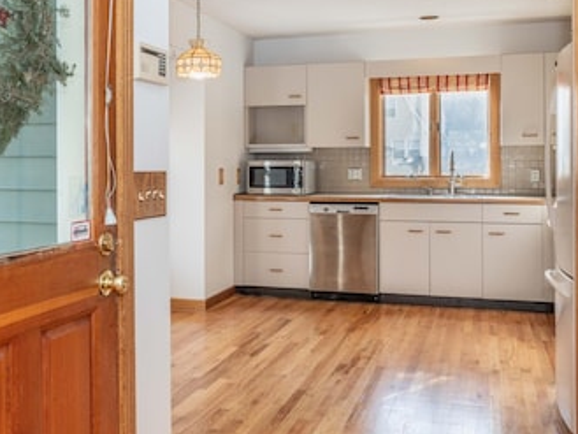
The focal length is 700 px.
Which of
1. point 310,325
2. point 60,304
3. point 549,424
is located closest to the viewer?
point 60,304

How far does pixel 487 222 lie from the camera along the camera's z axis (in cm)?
589

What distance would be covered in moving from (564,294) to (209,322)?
2.87m

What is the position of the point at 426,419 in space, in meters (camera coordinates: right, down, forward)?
(0.64, 0.94, 3.44)

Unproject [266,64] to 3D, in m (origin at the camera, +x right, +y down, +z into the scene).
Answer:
(-0.23, -1.52, 6.89)

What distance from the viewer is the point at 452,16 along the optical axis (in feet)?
19.7

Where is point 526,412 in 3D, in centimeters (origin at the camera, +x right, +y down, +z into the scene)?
(114, 93, 357)

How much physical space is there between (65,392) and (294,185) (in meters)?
4.81

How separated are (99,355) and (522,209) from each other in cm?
461

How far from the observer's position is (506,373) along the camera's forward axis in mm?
4203

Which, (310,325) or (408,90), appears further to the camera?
(408,90)

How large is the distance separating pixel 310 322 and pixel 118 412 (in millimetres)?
3538

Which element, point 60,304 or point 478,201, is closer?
point 60,304

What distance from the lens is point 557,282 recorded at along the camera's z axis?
3.30 meters

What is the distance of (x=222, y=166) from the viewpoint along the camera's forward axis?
6151mm

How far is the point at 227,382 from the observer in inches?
156

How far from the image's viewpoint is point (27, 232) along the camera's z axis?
158 centimetres

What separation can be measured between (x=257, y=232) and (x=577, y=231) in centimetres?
467

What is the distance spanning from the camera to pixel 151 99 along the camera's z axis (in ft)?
6.93

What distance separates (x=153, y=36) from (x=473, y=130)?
4896 mm

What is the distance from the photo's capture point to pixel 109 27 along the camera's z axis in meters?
1.83

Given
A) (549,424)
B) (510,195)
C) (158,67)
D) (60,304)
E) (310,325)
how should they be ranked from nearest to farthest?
(60,304) < (158,67) < (549,424) < (310,325) < (510,195)
